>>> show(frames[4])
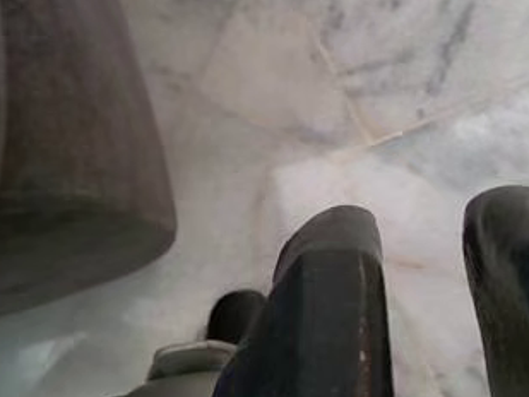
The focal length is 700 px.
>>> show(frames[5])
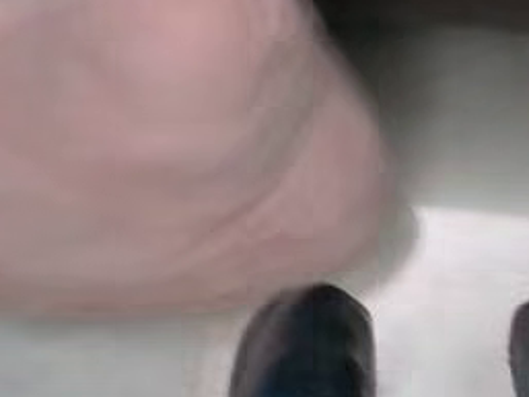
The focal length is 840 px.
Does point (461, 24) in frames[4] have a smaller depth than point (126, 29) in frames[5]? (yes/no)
No
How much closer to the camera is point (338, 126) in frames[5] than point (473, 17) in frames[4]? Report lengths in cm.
19.7 centimeters
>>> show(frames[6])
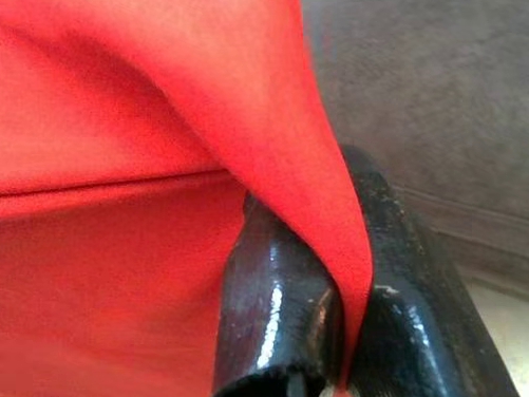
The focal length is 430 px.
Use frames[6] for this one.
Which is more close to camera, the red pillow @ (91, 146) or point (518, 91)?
The red pillow @ (91, 146)
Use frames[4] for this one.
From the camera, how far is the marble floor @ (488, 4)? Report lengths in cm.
63.7 centimeters
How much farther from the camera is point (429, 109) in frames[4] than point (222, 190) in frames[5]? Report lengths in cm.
22.5 centimeters
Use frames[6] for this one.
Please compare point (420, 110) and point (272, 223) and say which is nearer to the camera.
Point (272, 223)
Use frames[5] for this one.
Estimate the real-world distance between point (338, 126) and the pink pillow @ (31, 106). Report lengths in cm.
15.0 centimeters
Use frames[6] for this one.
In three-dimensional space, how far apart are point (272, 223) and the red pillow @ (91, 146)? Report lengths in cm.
4.1 centimeters
